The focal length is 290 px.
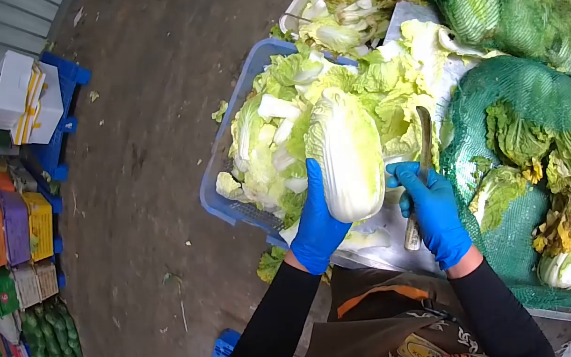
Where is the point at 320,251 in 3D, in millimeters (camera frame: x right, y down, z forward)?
(47, 100, 385)

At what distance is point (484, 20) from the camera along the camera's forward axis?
377mm

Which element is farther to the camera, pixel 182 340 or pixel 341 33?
pixel 182 340

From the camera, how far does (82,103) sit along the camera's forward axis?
178.1 cm

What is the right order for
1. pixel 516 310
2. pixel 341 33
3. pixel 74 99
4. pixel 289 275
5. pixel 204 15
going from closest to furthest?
pixel 516 310 → pixel 289 275 → pixel 341 33 → pixel 204 15 → pixel 74 99

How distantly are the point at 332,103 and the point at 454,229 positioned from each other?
23.2 cm

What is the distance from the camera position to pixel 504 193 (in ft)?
1.52

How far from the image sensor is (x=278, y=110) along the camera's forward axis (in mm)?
812

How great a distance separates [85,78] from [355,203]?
2403mm

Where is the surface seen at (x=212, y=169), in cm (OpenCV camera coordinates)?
(-24.0, -2.7, 92.3)

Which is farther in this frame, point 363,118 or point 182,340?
point 182,340

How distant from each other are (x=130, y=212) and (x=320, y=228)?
1636mm

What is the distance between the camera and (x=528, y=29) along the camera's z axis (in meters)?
0.33

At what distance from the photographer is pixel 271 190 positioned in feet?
2.75

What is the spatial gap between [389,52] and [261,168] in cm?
47.7

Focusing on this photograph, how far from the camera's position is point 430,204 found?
0.32m

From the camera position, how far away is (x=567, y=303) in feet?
1.01

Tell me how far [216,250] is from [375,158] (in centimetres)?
132.1

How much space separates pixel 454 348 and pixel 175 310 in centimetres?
176.2

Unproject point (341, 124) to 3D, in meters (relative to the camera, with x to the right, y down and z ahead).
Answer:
(0.072, -0.070, 0.364)

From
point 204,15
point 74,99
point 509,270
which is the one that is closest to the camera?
point 509,270

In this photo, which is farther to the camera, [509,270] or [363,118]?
[509,270]

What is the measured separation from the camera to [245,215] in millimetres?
960
